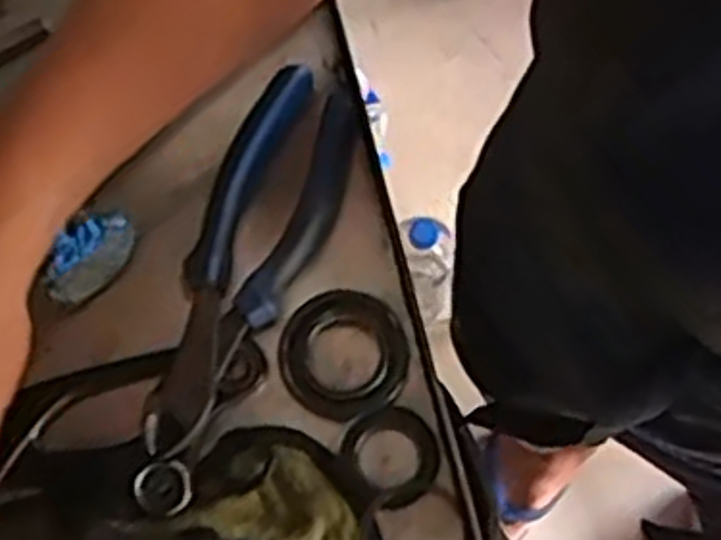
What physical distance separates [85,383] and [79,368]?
0.012 meters

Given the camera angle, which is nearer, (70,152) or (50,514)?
(70,152)

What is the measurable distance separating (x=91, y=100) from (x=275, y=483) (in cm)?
20.1

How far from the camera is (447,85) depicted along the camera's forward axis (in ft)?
4.847

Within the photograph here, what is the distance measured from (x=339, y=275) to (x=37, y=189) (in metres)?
0.173

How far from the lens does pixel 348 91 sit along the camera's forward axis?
1.820ft

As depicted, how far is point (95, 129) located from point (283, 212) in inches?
6.53

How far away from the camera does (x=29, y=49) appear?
584 mm

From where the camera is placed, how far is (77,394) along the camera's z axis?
0.529 m

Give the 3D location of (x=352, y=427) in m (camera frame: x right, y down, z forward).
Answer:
(-0.004, 0.075, 0.522)

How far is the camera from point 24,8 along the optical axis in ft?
1.930

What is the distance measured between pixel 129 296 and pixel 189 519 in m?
0.117

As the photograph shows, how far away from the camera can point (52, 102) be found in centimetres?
41.3

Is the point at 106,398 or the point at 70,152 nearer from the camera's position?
the point at 70,152

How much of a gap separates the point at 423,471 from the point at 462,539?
3.6 cm

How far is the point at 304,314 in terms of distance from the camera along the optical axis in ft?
1.730

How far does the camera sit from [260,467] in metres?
0.518

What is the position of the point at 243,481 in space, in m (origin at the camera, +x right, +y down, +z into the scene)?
(-0.055, 0.099, 0.517)

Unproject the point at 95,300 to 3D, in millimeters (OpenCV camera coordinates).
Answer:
(-131, 15, 545)

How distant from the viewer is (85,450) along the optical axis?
52.5 centimetres
